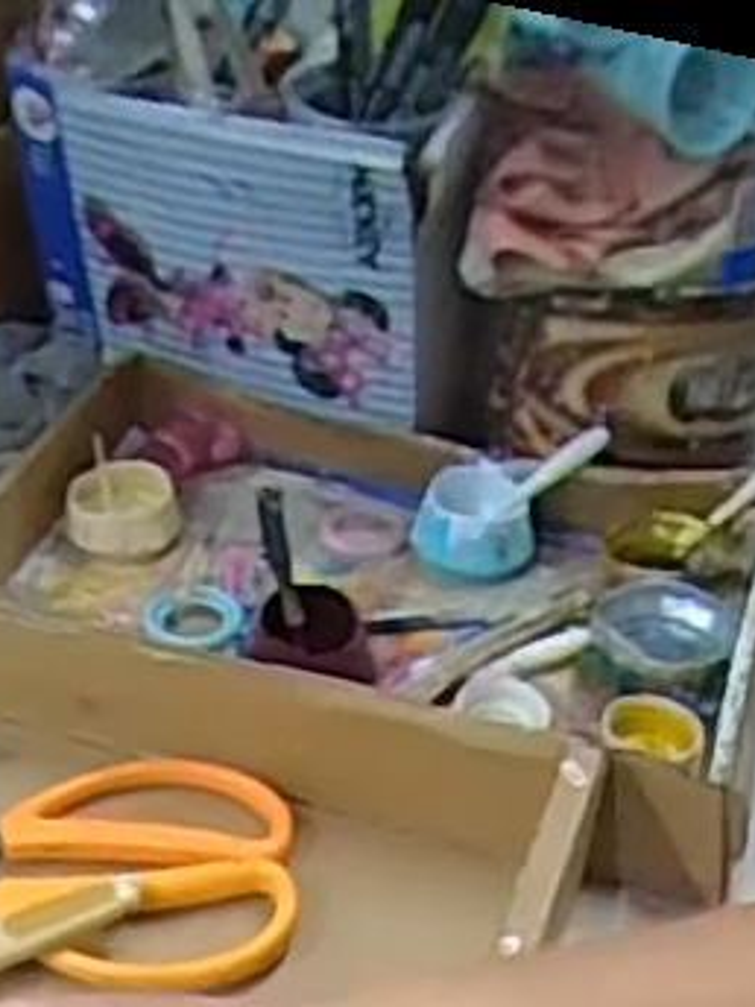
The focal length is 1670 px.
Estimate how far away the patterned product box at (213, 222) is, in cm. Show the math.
Opposite edges: (9, 64), (413, 423)
Real span ≈ 22.3 cm
Apparent span = √((413 − 9)² + (423 − 64)²) = 540 px
Distance from the camera = focal length × real span / apparent span = 1670 × 22.3 / 540 = 69.0 cm
